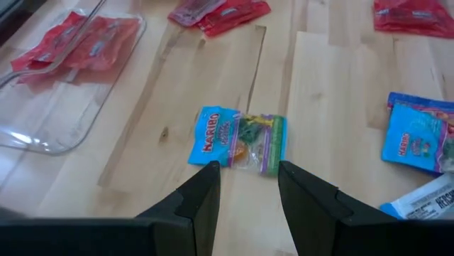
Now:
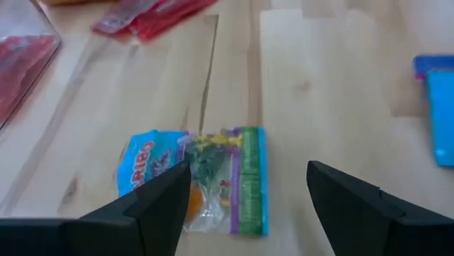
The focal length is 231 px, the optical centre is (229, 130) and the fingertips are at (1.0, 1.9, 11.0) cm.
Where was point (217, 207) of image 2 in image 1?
[255, 157]
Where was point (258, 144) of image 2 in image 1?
[283, 127]
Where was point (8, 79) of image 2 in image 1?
[109, 48]
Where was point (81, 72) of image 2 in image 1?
[163, 53]
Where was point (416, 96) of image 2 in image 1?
[385, 117]
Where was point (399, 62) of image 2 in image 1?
[382, 92]
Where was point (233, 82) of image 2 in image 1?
[271, 83]
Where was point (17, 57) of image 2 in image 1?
[114, 33]
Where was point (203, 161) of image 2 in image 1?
[249, 131]
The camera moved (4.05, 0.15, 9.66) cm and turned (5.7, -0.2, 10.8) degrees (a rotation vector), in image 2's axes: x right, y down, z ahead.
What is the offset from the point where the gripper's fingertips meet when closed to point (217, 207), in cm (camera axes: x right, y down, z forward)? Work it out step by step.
Same point in image 1: (255, 157)
Lens distortion: small
With the camera's turn undone = (255, 157) rotated by (-5.7, 0.2, -10.8) degrees = (263, 175)
Parallax in x = 263 - 217 = 46 px
Pixels from centre = 263 - 229 = 34 px
Depth = (focal length * move right - pixels from centre * move ahead) / parallax = (231 * 4.05 - 34 * 9.66) / 46 = (935.55 - 328.44) / 46 = 607.11 / 46 = 13.2 cm
Right of the camera = (x - centre x) * depth / focal length = (217 - 229) * 13.2 / 231 = -0.7 cm
Down from the camera = (y - centre y) * depth / focal length = (207 - 130) * 13.2 / 231 = 4.4 cm
From the fingertips = (right, down, depth) - fingertips = (-0.7, 4.4, 13.2) - (1.0, 1.9, 11.0) = (-1.7, 2.5, 2.2) cm
Is that point where the fingertips would close? no
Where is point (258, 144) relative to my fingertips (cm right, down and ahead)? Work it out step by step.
Same point in image 1: (283, 127)
Lens distortion: small
With the camera's turn undone = (283, 127) rotated by (-5.7, 0.2, -10.8) degrees = (285, 140)
Parallax in x = 285 - 258 = 27 px
Pixels from centre = 285 - 229 = 56 px
Depth = (focal length * move right - pixels from centre * move ahead) / parallax = (231 * 4.05 - 56 * 9.66) / 27 = (935.55 - 540.96) / 27 = 394.59 / 27 = 14.6 cm
Right of the camera = (x - centre x) * depth / focal length = (258 - 229) * 14.6 / 231 = 1.8 cm
Down from the camera = (y - centre y) * depth / focal length = (144 - 130) * 14.6 / 231 = 0.9 cm
From the fingertips = (right, down, depth) - fingertips = (1.8, 0.9, 14.6) - (1.0, 1.9, 11.0) = (0.8, -1.0, 3.6) cm
Is that point where the fingertips would close? no
